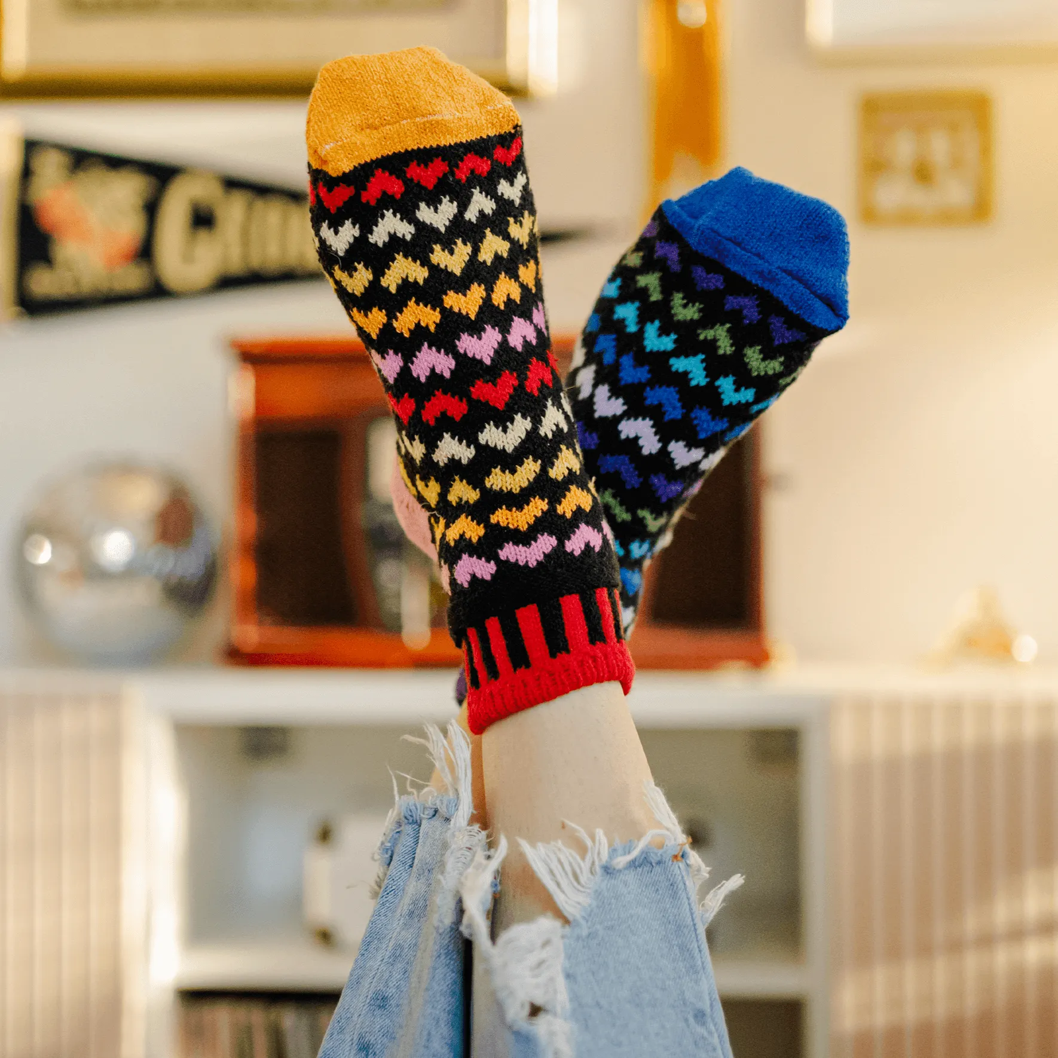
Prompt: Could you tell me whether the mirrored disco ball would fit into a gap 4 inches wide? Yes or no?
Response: No.

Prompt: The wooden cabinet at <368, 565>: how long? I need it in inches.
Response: ~18.4 inches.

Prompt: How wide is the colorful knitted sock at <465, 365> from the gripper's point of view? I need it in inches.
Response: ~3.4 inches.

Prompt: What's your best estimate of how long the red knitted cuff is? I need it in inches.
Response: ~3.2 inches.

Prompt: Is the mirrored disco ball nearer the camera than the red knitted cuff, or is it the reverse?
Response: The red knitted cuff.

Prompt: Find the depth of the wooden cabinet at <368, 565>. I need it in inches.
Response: ~53.8 inches.

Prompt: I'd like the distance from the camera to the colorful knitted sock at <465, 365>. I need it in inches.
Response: ~31.8 inches.

